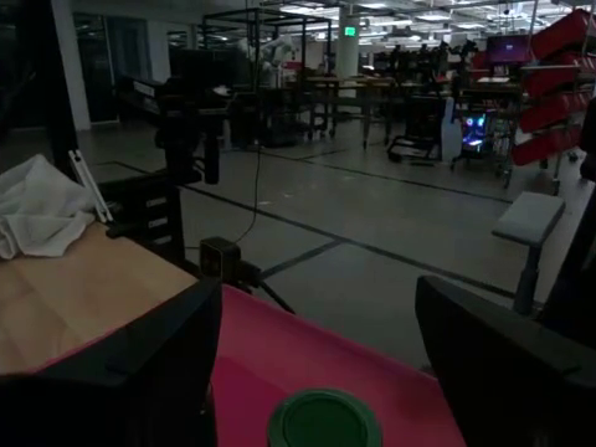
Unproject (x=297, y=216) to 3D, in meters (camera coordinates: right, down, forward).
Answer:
(-0.007, -0.051, 2.995)

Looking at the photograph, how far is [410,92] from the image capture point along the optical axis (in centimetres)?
444.1

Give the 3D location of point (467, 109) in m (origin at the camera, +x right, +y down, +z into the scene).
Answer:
(1.620, -1.088, 3.884)

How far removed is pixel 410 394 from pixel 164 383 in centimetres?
25.2

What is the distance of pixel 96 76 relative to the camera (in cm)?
473.8

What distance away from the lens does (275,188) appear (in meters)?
3.671

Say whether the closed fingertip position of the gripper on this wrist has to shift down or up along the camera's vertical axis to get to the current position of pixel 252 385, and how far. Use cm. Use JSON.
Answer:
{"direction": "down", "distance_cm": 11.6}

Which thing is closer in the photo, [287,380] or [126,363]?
[126,363]

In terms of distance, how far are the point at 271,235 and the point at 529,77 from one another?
251.5cm

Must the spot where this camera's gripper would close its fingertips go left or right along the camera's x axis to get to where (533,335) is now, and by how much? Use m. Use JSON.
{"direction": "right", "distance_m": 0.035}

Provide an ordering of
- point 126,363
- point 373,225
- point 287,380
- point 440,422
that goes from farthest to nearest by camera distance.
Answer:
point 373,225, point 287,380, point 440,422, point 126,363

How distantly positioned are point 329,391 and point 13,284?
0.473 metres

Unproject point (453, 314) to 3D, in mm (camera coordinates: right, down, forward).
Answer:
(34, 20, 89)

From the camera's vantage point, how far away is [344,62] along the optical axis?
4843mm

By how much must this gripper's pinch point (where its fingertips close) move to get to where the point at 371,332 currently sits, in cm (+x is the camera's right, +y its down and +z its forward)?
(31.0, 44.8, 162.7)

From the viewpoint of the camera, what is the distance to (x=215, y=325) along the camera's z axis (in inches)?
3.81

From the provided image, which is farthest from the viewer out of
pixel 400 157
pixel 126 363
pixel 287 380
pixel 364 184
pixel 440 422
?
pixel 400 157

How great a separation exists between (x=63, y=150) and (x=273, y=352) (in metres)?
0.599

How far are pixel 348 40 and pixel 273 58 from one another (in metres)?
0.938

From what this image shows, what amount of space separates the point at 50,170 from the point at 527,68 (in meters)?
3.721

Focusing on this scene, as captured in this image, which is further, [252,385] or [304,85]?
[304,85]

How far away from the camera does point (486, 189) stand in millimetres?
3740

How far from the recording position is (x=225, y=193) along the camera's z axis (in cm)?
347.4

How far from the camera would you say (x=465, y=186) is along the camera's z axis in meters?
3.809

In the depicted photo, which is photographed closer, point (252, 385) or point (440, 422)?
point (440, 422)

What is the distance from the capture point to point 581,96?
10.599 ft

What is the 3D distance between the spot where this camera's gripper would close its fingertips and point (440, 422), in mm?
210
